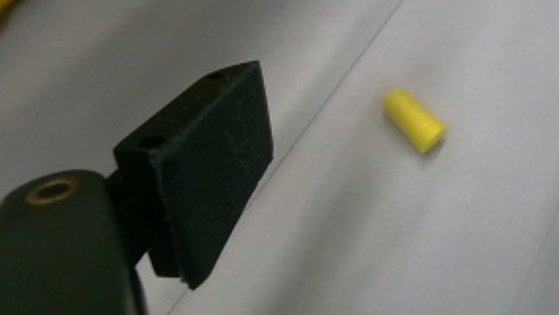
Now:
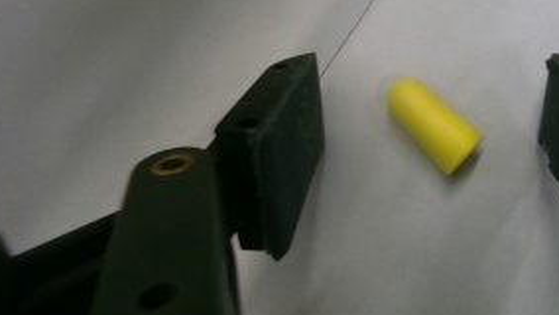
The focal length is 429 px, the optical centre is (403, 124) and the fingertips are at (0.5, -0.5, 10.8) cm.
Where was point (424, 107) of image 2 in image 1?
[407, 107]
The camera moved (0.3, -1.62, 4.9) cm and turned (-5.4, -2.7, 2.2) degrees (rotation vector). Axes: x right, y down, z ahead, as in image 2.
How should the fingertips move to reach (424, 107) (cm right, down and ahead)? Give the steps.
Same point in image 1: (407, 107)
Lens distortion: small
With the camera's turn undone = (407, 107) rotated by (5.4, 2.7, -2.2) degrees = (426, 66)
Shift in y = 66 - 107 = -41 px
Pixels from centre = 66 - 124 = -58 px
Depth = (focal length · move down - pixels from centre · move ahead) / shift = (429 · (-1.62) - (-58) · 4.9) / (-41) = (-694.98 - (-284.2)) / (-41) = -410.78 / (-41) = 10.0 cm
Right of the camera = (x - centre x) · depth / focal length = (424 - 403) · 10.0 / 429 = 0.5 cm
Down from the camera = (y - centre y) · depth / focal length = (107 - 124) · 10.0 / 429 = -0.4 cm
From the fingertips = (right, down, depth) - fingertips = (0.5, -0.4, 10.0) - (0.5, -0.5, 10.8) = (0.0, 0.1, -0.8) cm
Is that point where the fingertips would close? yes
